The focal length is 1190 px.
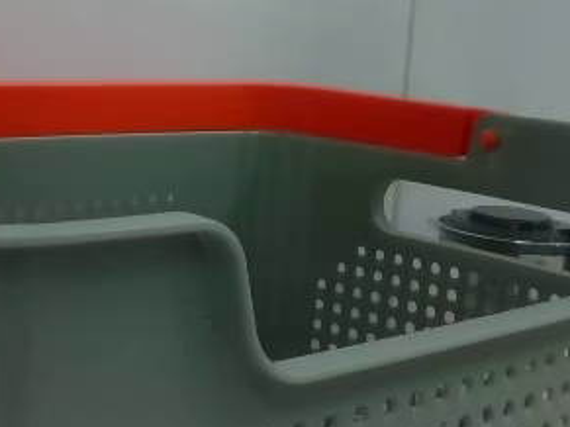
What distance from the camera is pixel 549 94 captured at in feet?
2.877

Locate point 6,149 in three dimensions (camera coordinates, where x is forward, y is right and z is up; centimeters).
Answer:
(49.1, -11.6, 2.6)

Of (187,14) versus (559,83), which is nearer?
(187,14)

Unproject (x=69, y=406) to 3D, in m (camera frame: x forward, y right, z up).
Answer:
(0.228, -0.041, -0.037)

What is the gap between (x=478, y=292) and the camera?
0.537 m

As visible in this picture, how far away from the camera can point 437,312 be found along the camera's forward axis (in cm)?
55.0

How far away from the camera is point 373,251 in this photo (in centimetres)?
57.0

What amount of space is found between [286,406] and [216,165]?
314 millimetres

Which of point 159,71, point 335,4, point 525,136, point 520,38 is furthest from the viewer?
point 520,38

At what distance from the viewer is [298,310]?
1.934 ft

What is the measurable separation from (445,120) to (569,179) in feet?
0.224

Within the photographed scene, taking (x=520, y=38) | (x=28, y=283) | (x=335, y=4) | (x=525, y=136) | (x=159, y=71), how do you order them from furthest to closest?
(x=520, y=38) > (x=335, y=4) > (x=159, y=71) > (x=525, y=136) > (x=28, y=283)

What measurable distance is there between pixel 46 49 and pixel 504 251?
0.279m

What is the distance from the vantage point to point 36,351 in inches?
8.68

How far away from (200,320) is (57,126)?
28.4 cm

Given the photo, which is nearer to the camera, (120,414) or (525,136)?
(120,414)

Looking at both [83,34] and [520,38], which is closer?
[83,34]

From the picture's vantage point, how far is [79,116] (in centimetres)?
51.9

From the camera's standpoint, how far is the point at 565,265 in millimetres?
668

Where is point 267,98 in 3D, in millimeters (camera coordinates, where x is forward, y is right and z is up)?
(584, -9, 56)

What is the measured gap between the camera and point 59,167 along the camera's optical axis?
1.681 ft

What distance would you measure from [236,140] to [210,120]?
0.057ft

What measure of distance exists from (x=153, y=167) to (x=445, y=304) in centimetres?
14.7
